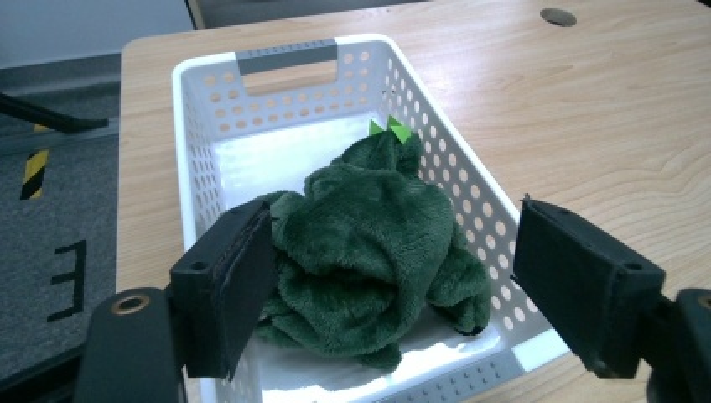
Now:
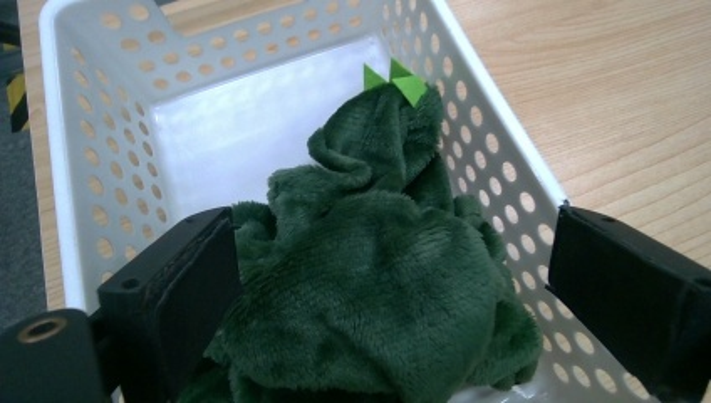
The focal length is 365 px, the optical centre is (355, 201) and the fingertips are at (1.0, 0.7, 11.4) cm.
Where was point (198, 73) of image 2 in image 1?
[252, 123]
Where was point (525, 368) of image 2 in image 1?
[479, 299]
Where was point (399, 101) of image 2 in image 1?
[393, 140]
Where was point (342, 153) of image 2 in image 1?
[356, 165]
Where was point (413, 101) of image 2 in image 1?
[402, 141]
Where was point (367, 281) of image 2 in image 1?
[378, 204]
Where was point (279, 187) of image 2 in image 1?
[314, 179]
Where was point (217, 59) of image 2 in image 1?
[266, 115]
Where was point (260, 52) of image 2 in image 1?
[296, 114]
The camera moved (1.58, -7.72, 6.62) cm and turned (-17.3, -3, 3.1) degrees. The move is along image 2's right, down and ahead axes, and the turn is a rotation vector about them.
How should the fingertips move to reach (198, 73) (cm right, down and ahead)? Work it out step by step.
In image 1: (252, 123)
Lens distortion: small
Without the rotation = (252, 123) rotated by (17.3, 3, -3.1) degrees = (254, 4)
Shift in y = 4 - 73 = -69 px
Pixels from centre = 4 - 201 = -197 px
Depth = (focal length × move down - pixels from centre × move ahead) / shift = (365 × (-7.72) - (-197) × 6.62) / (-69) = (-2817.8 - (-1304.14)) / (-69) = -1513.66 / (-69) = 21.9 cm
Right of the camera = (x - centre x) × depth / focal length = (198 - 355) × 21.9 / 365 = -9.4 cm
Down from the camera = (y - centre y) × depth / focal length = (73 - 201) × 21.9 / 365 = -7.7 cm
From the fingertips = (right, down, depth) - fingertips = (-9.4, -7.7, 21.9) - (1.0, 0.7, 11.4) = (-10.4, -8.4, 10.5) cm
Is that point where the fingertips would close? no
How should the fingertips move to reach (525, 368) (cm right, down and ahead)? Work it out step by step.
In image 1: (479, 299)
Lens distortion: small
Without the rotation = (479, 299) rotated by (17.3, 3, -3.1) degrees = (499, 180)
Shift in y = 180 - 368 = -188 px
Pixels from centre = 180 - 201 = -21 px
Depth = (focal length × move down - pixels from centre × move ahead) / shift = (365 × (-7.72) - (-21) × 6.62) / (-188) = (-2817.8 - (-139.02)) / (-188) = -2678.78 / (-188) = 14.2 cm
Right of the camera = (x - centre x) × depth / focal length = (525 - 355) × 14.2 / 365 = 6.6 cm
Down from the camera = (y - centre y) × depth / focal length = (368 - 201) × 14.2 / 365 = 6.5 cm
From the fingertips = (right, down, depth) - fingertips = (6.6, 6.5, 14.2) - (1.0, 0.7, 11.4) = (5.6, 5.8, 2.8) cm
Is that point where the fingertips would close? no
